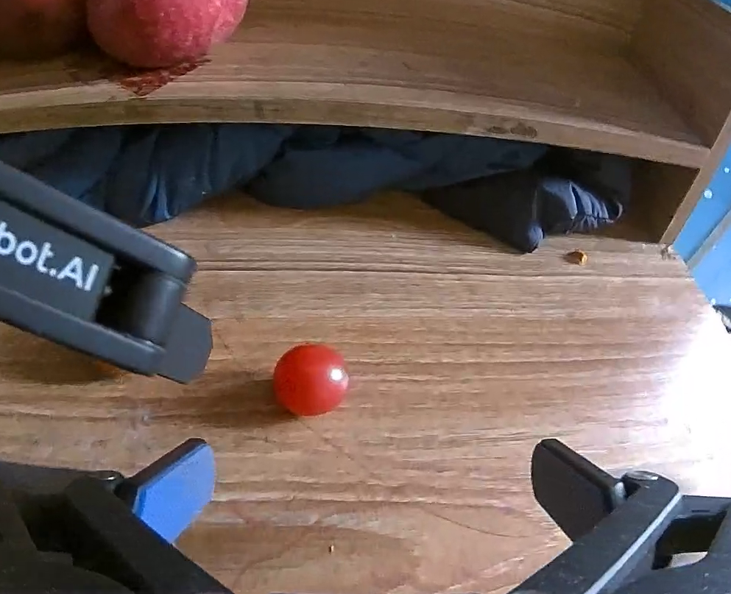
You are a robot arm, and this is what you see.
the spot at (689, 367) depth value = 21.9 centimeters
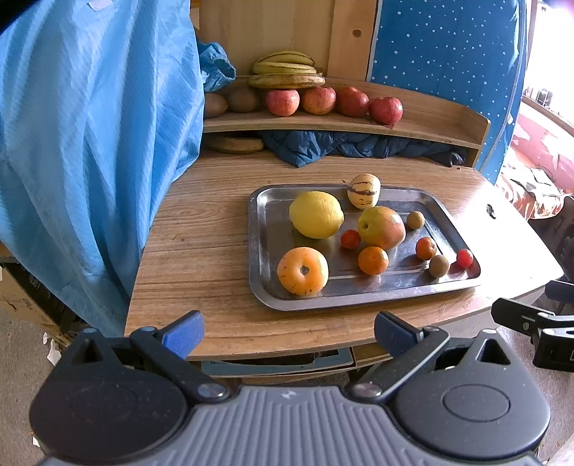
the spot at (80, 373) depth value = 5.3 centimeters
